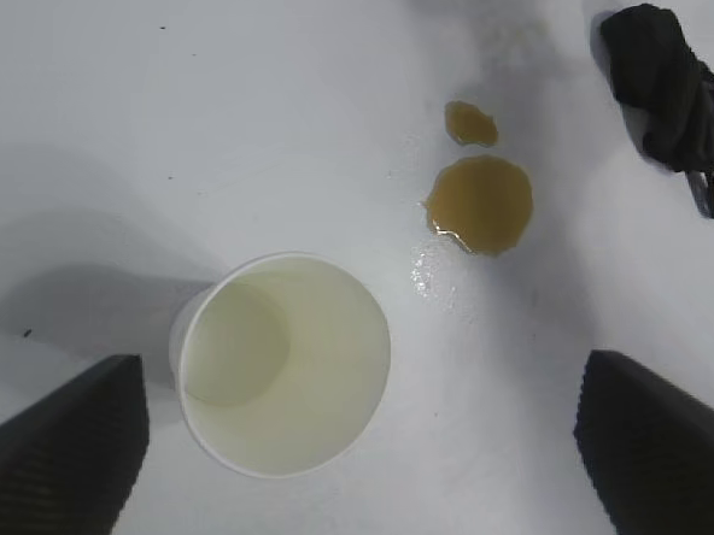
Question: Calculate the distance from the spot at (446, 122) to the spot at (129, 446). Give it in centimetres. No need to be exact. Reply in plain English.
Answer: Roughly 24 cm in a straight line.

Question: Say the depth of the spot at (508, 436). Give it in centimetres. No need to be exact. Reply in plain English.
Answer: I'd say 33 cm.

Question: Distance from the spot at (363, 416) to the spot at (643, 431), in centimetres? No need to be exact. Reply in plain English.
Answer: About 13 cm, straight-line.

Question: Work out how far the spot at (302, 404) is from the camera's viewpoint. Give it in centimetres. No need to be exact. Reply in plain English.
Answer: Around 25 cm.

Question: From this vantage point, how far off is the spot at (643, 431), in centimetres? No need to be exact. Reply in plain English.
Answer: The camera is 10 cm from the spot at (643, 431).

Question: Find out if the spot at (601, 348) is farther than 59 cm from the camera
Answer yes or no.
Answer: no

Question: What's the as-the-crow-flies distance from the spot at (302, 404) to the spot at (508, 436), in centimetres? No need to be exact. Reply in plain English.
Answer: It comes to 13 cm.

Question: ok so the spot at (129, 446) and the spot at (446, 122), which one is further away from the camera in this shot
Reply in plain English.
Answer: The spot at (446, 122) sits farther back.

